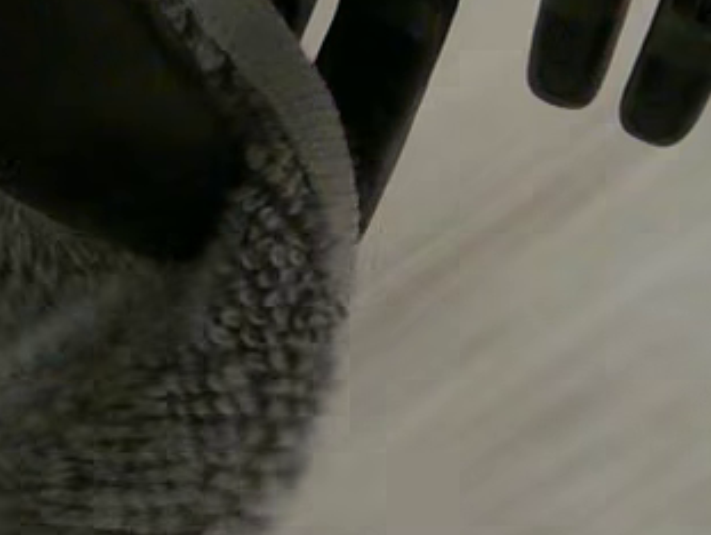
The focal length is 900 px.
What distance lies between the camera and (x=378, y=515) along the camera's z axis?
0.571 meters

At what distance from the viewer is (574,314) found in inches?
23.55

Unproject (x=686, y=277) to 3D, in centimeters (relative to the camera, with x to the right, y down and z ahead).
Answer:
(21.3, 0.7, 59.4)

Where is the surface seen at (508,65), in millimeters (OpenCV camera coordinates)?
(112, -148, 683)

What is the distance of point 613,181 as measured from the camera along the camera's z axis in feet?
2.065

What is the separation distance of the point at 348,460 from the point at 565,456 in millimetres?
138

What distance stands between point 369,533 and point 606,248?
9.67 inches

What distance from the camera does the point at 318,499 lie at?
58.2 cm

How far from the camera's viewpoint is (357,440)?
1.943 feet

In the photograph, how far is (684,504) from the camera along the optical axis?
1.774 feet

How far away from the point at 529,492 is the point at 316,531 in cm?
13.8

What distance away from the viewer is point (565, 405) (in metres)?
0.576

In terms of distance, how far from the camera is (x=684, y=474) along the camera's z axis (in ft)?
1.795

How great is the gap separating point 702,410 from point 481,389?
13.5cm

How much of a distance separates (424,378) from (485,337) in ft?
0.162

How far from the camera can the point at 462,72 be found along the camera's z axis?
2.252ft

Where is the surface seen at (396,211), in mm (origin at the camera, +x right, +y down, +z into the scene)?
(29, -39, 652)
